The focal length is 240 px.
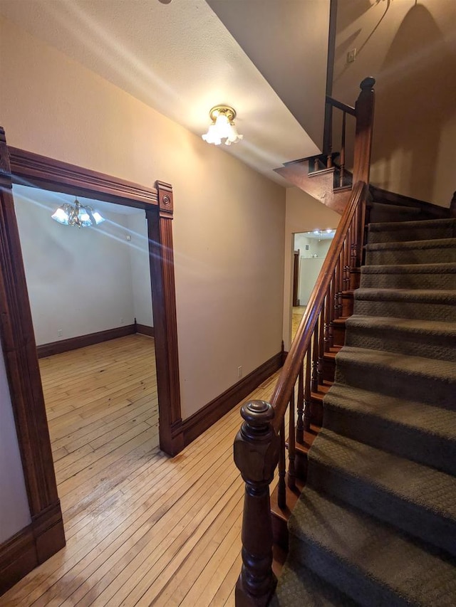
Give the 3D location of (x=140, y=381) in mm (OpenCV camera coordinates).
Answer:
(-1248, 1121, 3484)

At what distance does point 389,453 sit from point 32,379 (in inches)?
74.5

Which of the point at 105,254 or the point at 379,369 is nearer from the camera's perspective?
the point at 379,369

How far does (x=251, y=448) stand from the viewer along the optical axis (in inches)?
31.6

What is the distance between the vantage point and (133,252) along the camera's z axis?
18.7ft

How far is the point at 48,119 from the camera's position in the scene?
1245mm

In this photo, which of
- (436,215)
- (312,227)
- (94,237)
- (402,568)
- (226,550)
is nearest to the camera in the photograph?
(402,568)

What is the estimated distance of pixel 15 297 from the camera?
118 centimetres

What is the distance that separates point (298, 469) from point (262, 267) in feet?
7.64

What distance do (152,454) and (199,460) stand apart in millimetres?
428

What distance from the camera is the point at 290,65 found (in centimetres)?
156

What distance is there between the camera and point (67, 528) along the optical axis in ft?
5.03

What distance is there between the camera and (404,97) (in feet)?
9.47

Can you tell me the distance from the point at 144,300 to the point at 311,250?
6.50m

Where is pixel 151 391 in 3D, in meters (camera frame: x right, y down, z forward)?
(-1.01, 1.16, 3.22)

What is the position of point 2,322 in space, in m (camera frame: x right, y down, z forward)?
(-1.06, 0.09, 1.15)

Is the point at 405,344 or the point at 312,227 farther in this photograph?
the point at 312,227

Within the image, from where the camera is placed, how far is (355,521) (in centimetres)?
111

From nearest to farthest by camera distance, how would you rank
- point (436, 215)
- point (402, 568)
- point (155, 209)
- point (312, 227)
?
point (402, 568) → point (155, 209) → point (436, 215) → point (312, 227)

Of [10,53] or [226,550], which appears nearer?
[10,53]

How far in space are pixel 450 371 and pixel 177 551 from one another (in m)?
1.84

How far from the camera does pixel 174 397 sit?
2.05m

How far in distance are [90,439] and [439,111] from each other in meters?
5.10
